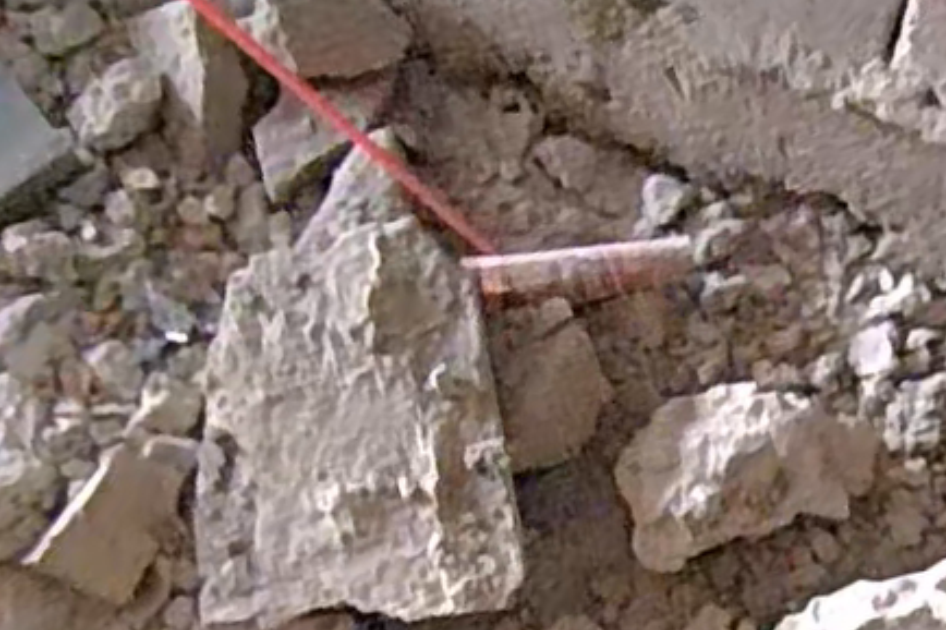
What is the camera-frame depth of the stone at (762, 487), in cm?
59.9
